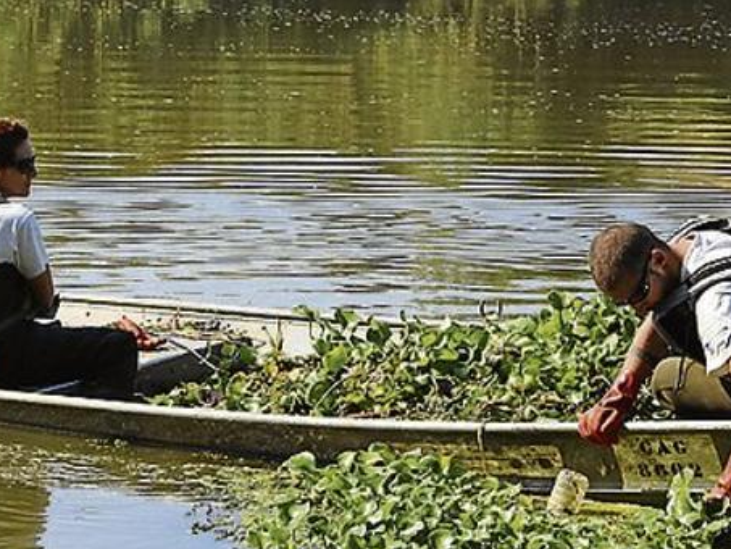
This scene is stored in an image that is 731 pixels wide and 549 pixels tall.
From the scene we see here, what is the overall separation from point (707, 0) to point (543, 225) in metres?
40.7

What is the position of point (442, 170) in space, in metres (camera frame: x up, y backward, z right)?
(0.70, -34.16, 0.52)

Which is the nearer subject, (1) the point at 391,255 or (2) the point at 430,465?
(2) the point at 430,465

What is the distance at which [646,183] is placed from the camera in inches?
1296

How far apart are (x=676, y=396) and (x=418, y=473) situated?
1057mm

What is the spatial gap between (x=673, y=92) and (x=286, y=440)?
27.0m

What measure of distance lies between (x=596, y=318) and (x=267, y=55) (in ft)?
109

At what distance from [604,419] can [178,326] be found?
5639 millimetres

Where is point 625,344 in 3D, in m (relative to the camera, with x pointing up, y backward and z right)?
(-0.25, -18.41, 0.94)

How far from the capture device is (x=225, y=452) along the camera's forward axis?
18.6m

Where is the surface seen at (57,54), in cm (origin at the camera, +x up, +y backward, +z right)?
(226, -5229, -316)

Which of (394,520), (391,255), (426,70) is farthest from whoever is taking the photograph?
(426,70)

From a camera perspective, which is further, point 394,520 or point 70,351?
point 70,351

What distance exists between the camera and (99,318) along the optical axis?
22.4 meters

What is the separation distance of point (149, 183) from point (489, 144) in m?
4.99

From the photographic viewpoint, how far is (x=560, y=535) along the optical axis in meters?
15.7

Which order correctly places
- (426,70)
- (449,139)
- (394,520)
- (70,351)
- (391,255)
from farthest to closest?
(426,70), (449,139), (391,255), (70,351), (394,520)

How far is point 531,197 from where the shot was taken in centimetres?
3157

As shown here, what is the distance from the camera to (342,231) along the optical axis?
94.8 feet

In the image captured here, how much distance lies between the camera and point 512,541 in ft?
51.5

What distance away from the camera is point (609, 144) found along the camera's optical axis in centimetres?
3714

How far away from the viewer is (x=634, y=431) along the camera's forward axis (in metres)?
16.5

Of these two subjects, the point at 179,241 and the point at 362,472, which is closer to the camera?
the point at 362,472
